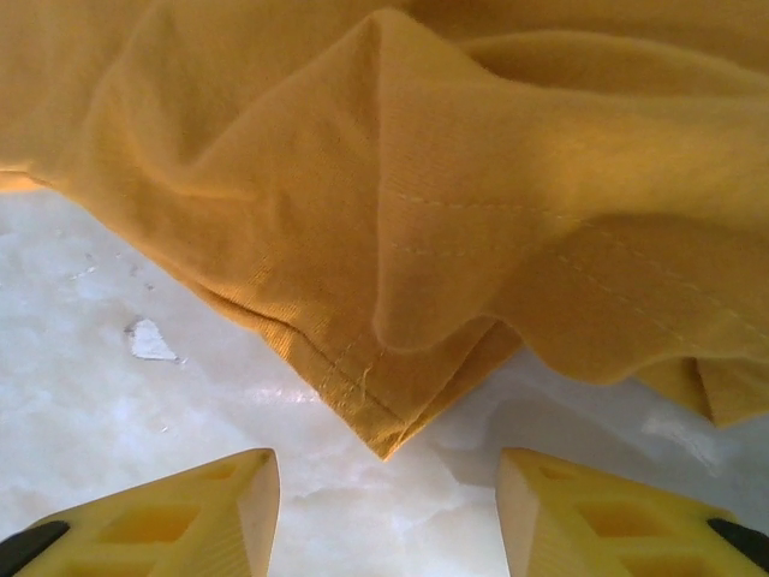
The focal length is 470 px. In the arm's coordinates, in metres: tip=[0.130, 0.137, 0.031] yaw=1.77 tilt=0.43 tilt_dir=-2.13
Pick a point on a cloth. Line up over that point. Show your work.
Cloth: at (415, 189)
Going straight down, the gripper lands at: (407, 440)
Error right in the image ≈ 0.010 m
Error up in the image ≈ 0.053 m
Image right, in the arm's axes = (cos(yaw), sin(yaw)) = (cos(1.77), sin(1.77)) = (-0.198, 0.980)
Image up, in the arm's axes = (-sin(yaw), cos(yaw)) = (-0.980, -0.198)
Move = error right × image right + error up × image up = 0.010 × (-0.198, 0.980) + 0.053 × (-0.980, -0.198) = (-0.054, -0.001) m
New position = tip + move = (0.130, 0.137) + (-0.054, -0.001) = (0.076, 0.136) m
Length of the move = √((-0.054)² + (-0.001)²) = 0.054 m
Already lined up (within 0.02 m)? 0.054 ≥ 0.02, so no
